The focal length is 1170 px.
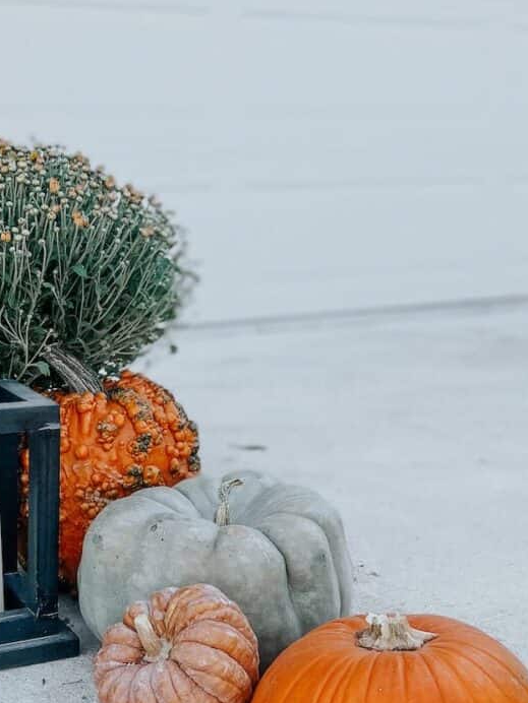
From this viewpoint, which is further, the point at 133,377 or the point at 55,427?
the point at 133,377

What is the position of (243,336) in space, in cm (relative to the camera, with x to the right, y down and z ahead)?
(-10, -7, 546)

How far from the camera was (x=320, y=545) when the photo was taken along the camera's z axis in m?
1.94

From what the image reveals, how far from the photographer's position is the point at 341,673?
1575mm

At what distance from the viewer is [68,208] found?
7.38 ft

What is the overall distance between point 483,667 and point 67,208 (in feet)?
3.85

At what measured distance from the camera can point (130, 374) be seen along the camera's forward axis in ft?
7.75

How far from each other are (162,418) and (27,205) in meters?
0.47

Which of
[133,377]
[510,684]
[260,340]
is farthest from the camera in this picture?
[260,340]

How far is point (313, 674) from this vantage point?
1.59 m

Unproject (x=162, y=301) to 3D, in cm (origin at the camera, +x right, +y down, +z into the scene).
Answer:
(-21, -10, 245)

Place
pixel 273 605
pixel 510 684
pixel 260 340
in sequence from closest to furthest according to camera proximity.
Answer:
pixel 510 684
pixel 273 605
pixel 260 340

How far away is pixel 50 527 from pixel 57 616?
187 mm

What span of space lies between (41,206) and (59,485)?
0.54 m

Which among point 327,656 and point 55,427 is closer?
point 327,656

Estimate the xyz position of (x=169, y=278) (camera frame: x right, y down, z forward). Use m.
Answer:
(-0.20, -0.15, 2.48)

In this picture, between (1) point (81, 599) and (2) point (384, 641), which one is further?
(1) point (81, 599)

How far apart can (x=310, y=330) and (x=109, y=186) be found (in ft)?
10.7

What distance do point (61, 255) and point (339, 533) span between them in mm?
740

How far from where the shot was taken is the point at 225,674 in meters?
1.68

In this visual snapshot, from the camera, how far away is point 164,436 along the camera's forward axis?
2.23 meters

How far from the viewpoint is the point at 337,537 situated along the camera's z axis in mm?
2021

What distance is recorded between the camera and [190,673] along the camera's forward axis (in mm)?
1669
